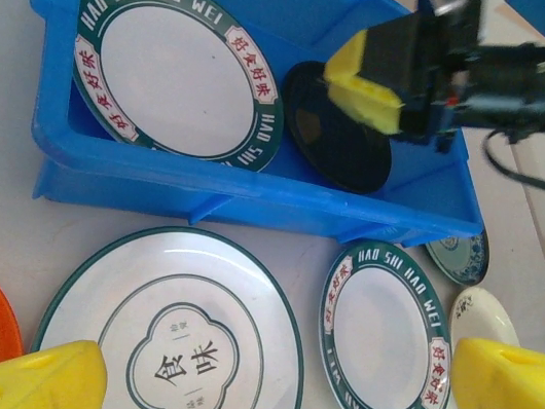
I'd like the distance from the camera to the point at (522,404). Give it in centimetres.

6.8cm

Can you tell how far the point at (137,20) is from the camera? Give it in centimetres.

31.0cm

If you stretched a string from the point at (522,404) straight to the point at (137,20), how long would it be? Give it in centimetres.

33.3cm

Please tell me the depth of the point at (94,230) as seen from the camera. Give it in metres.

0.258m

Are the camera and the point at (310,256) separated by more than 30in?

No

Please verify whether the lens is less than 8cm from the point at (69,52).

No

